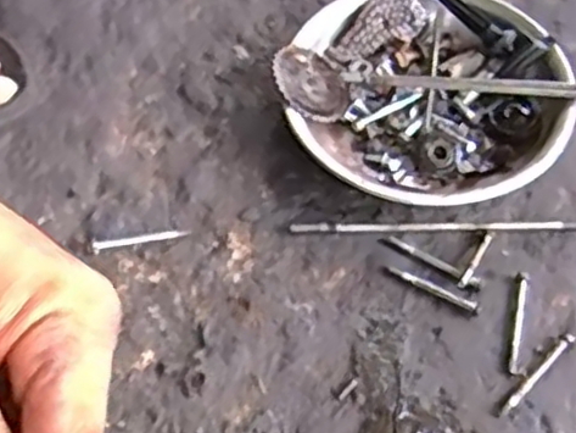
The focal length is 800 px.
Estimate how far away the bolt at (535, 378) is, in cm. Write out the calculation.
Edge pixels: (571, 333), (500, 416)
Actual size ≈ 6.5 cm
Apparent size = √((571 − 500)² + (416 − 333)²) = 109 px
Distance from the camera = focal length × actual size ÷ apparent size = 800 × 6.5 ÷ 109 = 47.7 cm
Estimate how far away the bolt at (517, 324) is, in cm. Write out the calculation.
Edge pixels: (523, 273), (511, 376)
Actual size ≈ 6.5 cm
Apparent size = √((523 − 511)² + (376 − 273)²) = 104 px
Distance from the camera = focal length × actual size ÷ apparent size = 800 × 6.5 ÷ 104 = 50.0 cm
